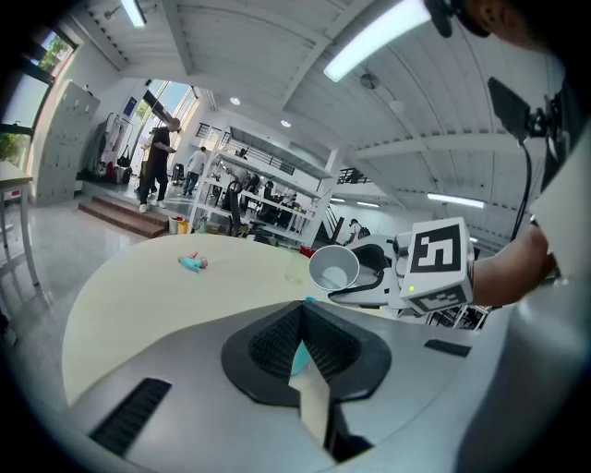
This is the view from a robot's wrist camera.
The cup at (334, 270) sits 0.23 m from the camera.
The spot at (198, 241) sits 0.51 m from the camera.
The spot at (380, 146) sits 2.20 m from the camera.
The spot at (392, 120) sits 1.51 m from the camera.
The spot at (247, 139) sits 1.89 m from the camera.
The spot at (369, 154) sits 2.49 m from the camera.
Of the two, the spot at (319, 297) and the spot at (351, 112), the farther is the spot at (351, 112).
